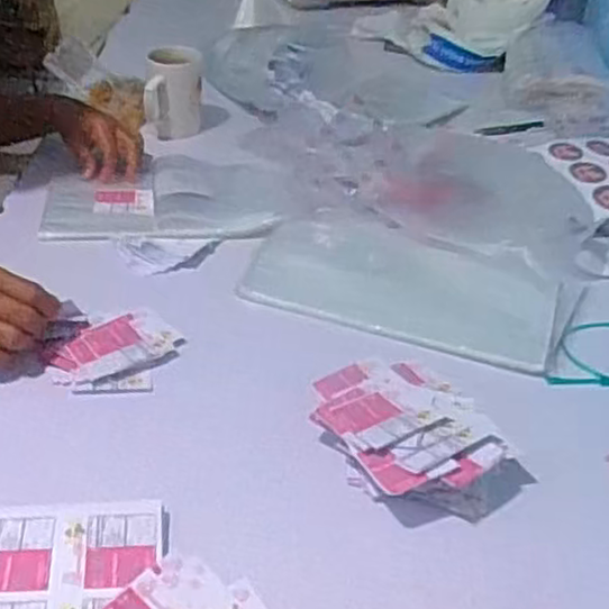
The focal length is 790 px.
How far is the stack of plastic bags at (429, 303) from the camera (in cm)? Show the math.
Edge pixels: (256, 248), (560, 326)
True size ~ 33.2 cm
Size in the image = sqrt((560 - 256)**2 + (326 - 248)**2) = 314 px
Depth = focal length * true size / size in the image = 790 * 33.2 / 314 = 83.5 cm
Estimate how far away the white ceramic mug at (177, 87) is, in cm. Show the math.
Edge pixels: (174, 45), (170, 140)
True size ~ 13.8 cm
Size in the image = sqrt((174 - 170)**2 + (140 - 45)**2) = 95 px
Depth = focal length * true size / size in the image = 790 * 13.8 / 95 = 114.8 cm
